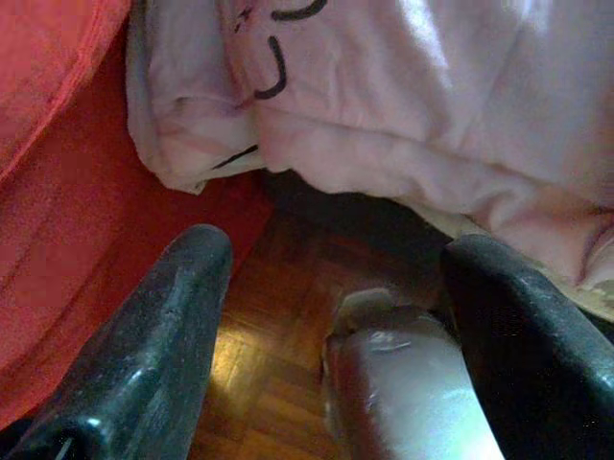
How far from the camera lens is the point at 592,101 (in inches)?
5.63

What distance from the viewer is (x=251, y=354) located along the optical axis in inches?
21.66

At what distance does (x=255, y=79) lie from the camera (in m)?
0.191

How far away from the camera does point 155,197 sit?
0.326m

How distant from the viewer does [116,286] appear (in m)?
0.312

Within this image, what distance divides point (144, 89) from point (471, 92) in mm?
205

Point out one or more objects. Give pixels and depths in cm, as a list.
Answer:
- wood floor [279, 364]: 54.6 cm

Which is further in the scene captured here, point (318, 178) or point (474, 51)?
point (318, 178)

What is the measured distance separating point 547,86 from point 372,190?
0.296 ft

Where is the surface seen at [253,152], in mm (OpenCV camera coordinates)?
(-37, -53, 272)

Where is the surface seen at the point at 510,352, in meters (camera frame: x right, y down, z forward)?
(0.037, 0.023, 0.070)

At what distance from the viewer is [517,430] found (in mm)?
68

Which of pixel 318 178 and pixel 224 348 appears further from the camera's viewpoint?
pixel 224 348

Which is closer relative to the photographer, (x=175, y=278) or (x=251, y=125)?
(x=175, y=278)

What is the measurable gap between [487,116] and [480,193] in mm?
45

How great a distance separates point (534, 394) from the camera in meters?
0.064

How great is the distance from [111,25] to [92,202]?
0.129 metres

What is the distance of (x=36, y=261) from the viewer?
23.6 centimetres
